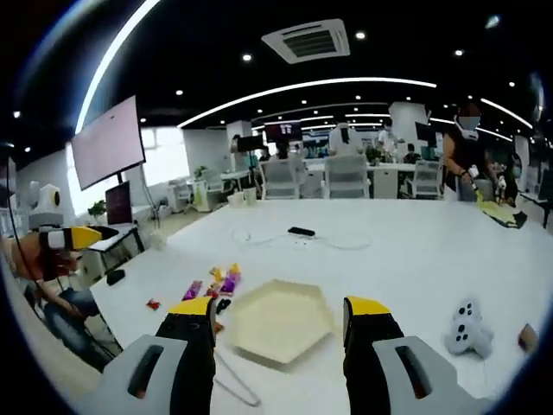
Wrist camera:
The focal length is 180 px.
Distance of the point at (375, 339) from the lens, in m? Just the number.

0.061

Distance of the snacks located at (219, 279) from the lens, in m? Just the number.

0.474

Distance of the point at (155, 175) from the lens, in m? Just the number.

4.123

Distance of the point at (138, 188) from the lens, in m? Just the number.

3.617

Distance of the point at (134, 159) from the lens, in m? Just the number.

0.638

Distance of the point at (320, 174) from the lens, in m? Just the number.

2.751

